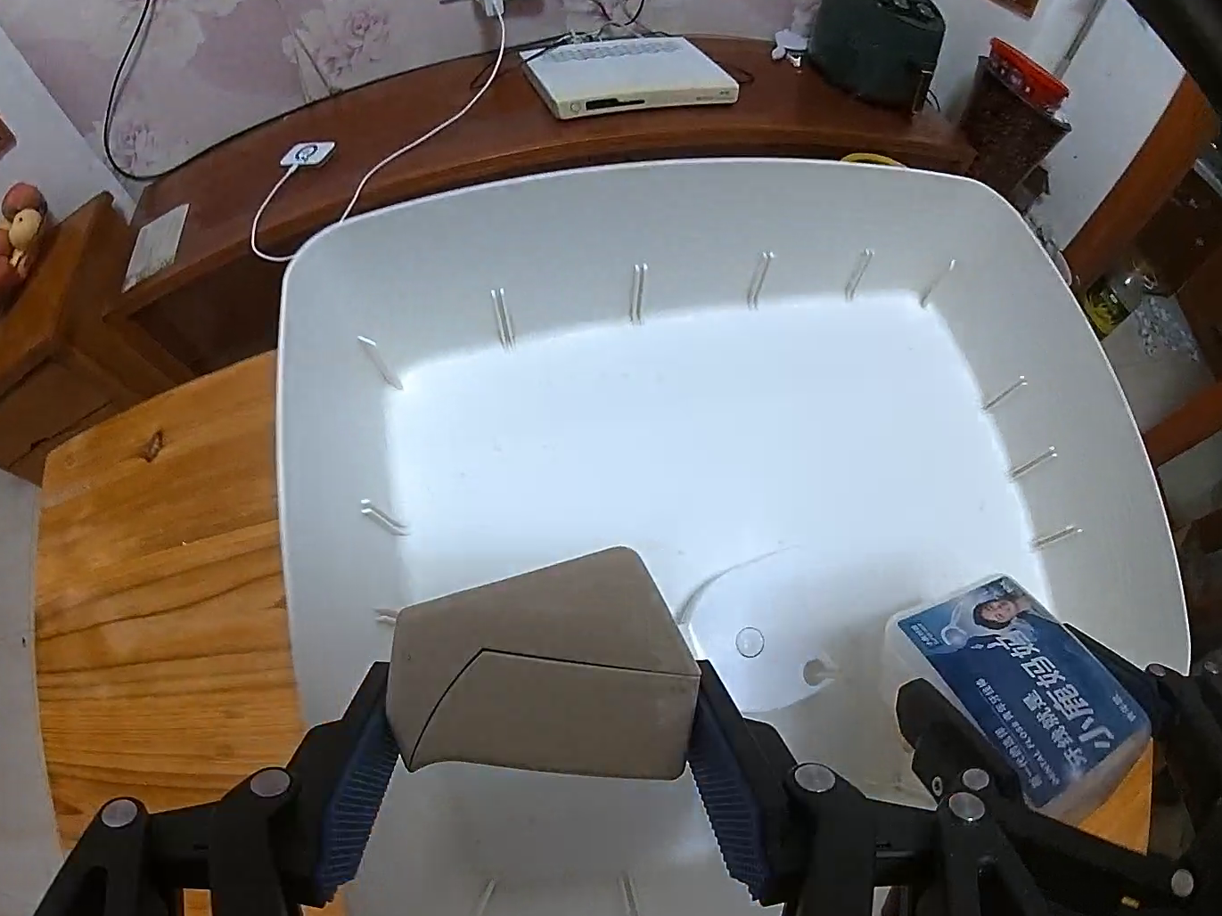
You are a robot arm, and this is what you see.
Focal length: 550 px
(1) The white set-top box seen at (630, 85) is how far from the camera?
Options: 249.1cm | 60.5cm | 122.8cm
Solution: 60.5cm
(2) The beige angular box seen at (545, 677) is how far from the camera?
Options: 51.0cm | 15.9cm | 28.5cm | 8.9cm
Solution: 8.9cm
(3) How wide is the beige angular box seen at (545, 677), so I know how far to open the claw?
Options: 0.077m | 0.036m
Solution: 0.036m
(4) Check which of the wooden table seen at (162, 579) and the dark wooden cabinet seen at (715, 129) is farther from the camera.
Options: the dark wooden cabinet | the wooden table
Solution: the dark wooden cabinet
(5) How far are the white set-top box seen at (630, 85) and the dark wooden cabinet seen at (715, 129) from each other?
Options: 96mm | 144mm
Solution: 144mm
